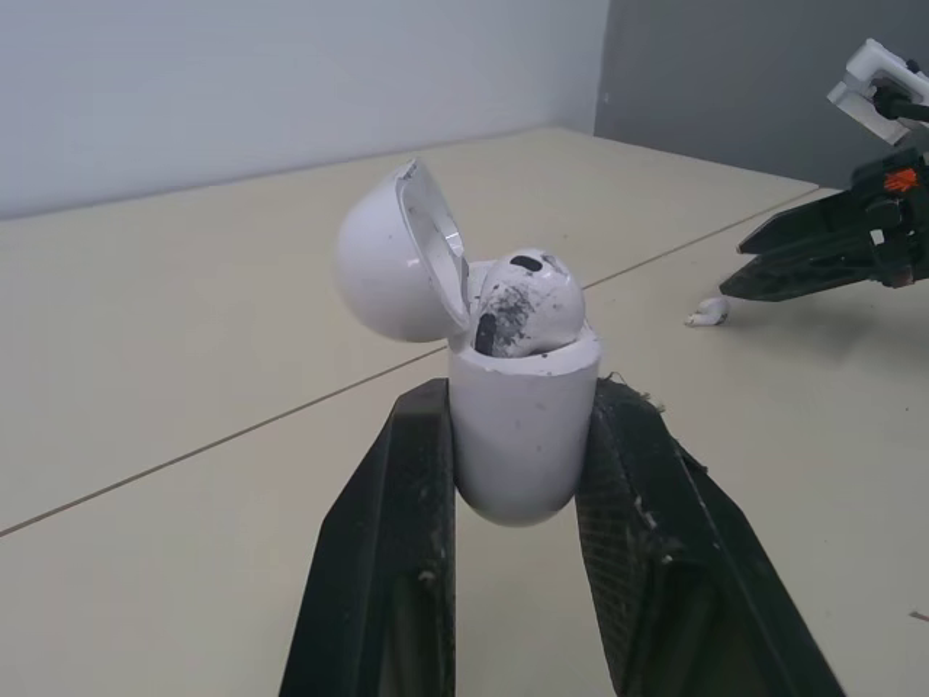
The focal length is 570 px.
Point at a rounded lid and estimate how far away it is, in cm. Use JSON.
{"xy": [401, 267], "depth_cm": 6.6}
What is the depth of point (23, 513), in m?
0.21
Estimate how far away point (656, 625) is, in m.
0.06
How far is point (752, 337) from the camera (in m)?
0.33
